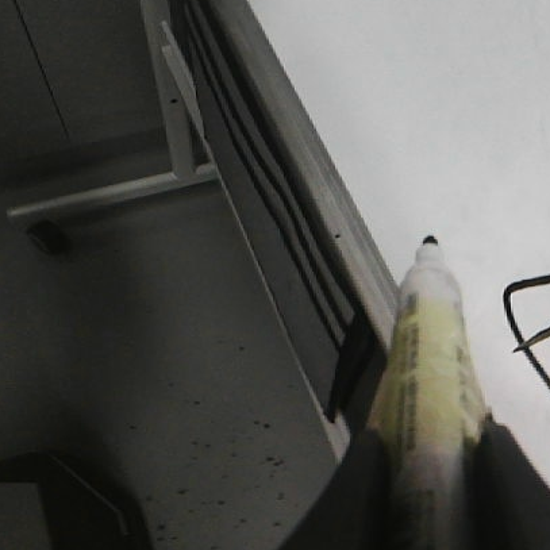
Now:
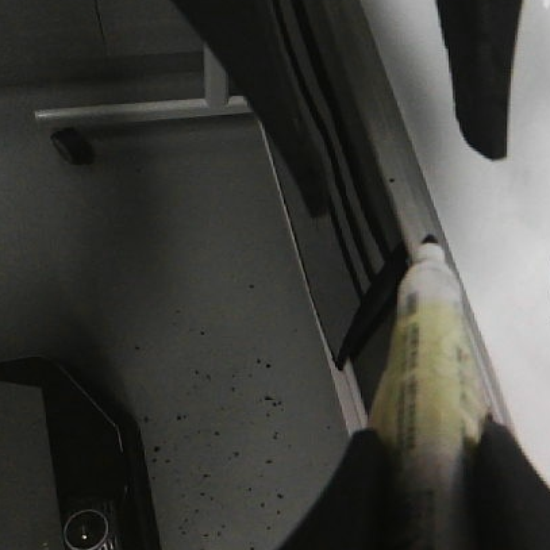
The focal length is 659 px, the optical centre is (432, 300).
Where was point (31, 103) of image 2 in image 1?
[2, 203]
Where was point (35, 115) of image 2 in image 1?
[8, 214]
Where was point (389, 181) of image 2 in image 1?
[336, 237]
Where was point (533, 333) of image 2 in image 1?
[491, 368]
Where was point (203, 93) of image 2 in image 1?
[170, 167]
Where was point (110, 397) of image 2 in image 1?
[110, 482]
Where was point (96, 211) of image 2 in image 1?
[77, 297]
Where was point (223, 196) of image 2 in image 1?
[202, 264]
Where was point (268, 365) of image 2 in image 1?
[266, 425]
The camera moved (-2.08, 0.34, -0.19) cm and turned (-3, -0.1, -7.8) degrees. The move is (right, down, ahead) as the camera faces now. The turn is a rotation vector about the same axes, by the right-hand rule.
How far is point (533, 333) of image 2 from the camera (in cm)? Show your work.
Same point in image 1: (491, 368)
Lens distortion: small
Without the rotation = (491, 368) rotated by (3, 0.1, 7.8) degrees = (485, 341)
Disparity in x = 485 - 533 = -48 px
Pixels from centre = 485 - 432 = 53 px
Depth = (focal length * move right - pixels from centre * move ahead) / disparity = (659 * (-2.08) - 53 * (-0.19)) / (-48) = (-1370.72 - (-10.07)) / (-48) = -1360.65 / (-48) = 28.3 cm
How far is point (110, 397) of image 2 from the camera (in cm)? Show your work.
Same point in image 1: (110, 482)
Lens distortion: small
Without the rotation = (110, 482) rotated by (3, 0.1, 7.8) degrees = (96, 401)
Disparity in x = 96 - 110 = -14 px
Pixels from centre = 96 - 432 = -336 px
Depth = (focal length * move right - pixels from centre * move ahead) / disparity = (659 * (-2.08) - (-336) * (-0.19)) / (-14) = (-1370.72 - 63.84) / (-14) = -1434.56 / (-14) = 102.5 cm
